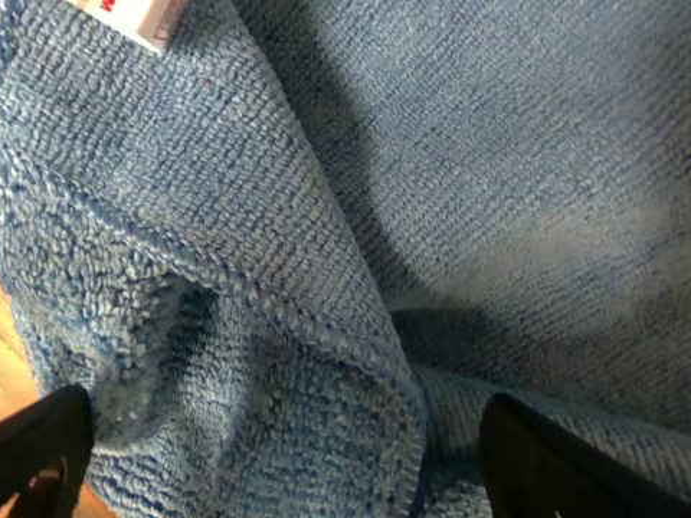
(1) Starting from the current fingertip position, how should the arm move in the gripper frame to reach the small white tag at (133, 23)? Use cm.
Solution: 2.6 centimetres left, then 7.4 centimetres up, then 1.9 centimetres forward
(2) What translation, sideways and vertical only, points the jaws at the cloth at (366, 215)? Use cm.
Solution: 1.9 centimetres right, then 3.6 centimetres up
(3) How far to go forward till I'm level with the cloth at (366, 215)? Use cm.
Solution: 2.9 centimetres
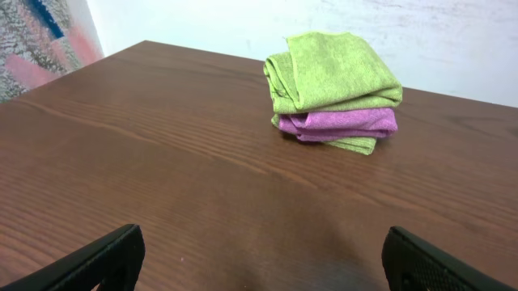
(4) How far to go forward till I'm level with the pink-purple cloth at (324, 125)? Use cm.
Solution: 23.1 centimetres
